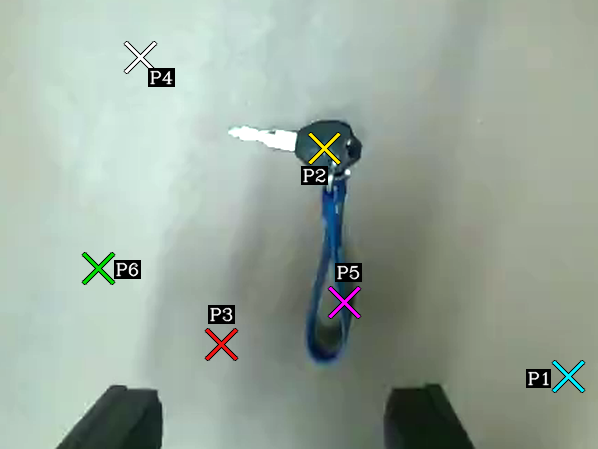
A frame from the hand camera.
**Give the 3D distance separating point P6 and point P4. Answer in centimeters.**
approx. 11.1 centimetres

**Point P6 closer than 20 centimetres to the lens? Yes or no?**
no

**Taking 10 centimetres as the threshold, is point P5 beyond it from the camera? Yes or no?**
yes

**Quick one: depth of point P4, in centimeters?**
approx. 27.0 centimetres

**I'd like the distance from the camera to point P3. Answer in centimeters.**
approx. 29.5 centimetres

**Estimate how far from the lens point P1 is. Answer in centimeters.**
approx. 31.1 centimetres

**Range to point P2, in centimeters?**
approx. 27.3 centimetres

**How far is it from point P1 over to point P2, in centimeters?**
approx. 19.8 centimetres

